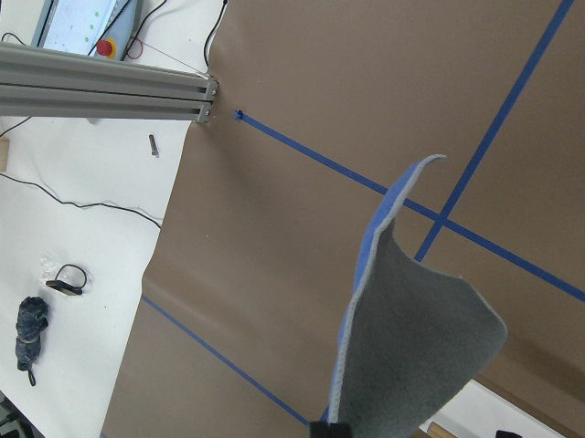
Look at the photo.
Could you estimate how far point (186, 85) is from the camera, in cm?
57.5 cm
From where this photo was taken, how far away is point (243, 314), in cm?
69.8 cm
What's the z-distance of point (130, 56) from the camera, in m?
0.836 m
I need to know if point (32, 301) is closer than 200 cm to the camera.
yes
